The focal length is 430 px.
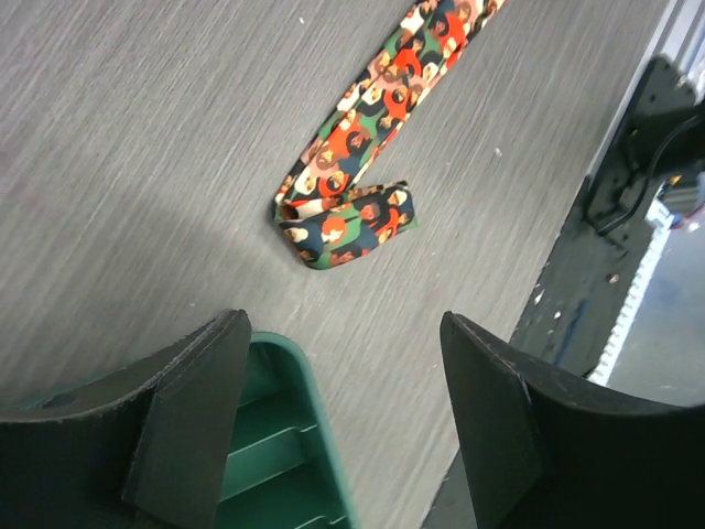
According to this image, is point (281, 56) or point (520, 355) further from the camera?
point (281, 56)

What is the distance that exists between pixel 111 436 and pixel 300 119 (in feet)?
0.940

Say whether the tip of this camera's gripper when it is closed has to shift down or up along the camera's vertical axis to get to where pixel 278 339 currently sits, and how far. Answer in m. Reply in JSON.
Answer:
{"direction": "down", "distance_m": 0.021}

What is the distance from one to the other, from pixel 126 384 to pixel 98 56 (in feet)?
0.892

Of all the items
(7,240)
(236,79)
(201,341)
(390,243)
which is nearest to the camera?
(201,341)

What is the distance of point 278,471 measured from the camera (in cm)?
29.9

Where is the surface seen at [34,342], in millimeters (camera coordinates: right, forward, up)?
(-196, 263, -46)

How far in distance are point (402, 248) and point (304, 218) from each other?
9.0 cm

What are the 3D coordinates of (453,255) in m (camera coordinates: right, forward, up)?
(0.084, 0.365, 0.010)

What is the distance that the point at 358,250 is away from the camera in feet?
1.013

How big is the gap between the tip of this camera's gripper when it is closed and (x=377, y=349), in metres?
0.201

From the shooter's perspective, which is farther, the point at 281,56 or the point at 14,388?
the point at 281,56

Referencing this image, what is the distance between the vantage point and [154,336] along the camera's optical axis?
287mm

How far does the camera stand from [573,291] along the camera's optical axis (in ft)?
1.348

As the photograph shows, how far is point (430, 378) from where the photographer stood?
0.360 m

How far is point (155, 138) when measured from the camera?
0.284 m

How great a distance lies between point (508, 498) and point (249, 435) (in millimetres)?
198

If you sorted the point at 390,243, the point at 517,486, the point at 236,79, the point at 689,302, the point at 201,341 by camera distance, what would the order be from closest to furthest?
the point at 517,486, the point at 201,341, the point at 236,79, the point at 390,243, the point at 689,302

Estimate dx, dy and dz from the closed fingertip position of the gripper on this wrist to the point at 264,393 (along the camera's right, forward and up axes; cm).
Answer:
(-5.8, 14.8, -6.9)

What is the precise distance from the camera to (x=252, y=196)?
1.008ft

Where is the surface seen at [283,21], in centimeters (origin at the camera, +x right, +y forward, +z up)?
(-5.1, 31.2, 17.8)

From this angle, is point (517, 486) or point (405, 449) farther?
point (405, 449)

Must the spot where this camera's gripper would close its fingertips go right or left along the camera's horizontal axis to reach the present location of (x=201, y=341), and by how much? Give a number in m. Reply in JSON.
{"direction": "left", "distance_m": 0.036}

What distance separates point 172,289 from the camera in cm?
29.0

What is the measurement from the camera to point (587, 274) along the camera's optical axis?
1.363 ft

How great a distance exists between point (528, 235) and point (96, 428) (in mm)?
388

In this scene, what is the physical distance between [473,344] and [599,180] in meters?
0.380
